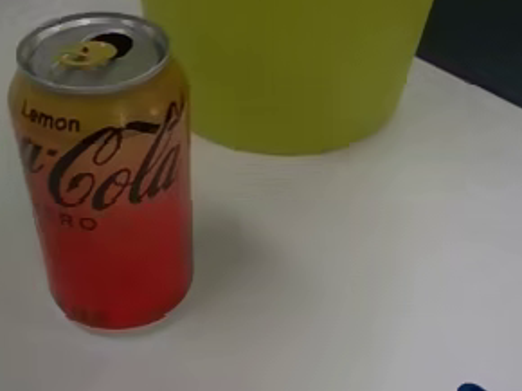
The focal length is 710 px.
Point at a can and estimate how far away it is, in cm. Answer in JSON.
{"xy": [101, 130], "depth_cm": 23.4}
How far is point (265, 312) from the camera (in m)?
0.318
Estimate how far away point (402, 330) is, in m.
0.309
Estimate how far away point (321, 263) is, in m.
0.339
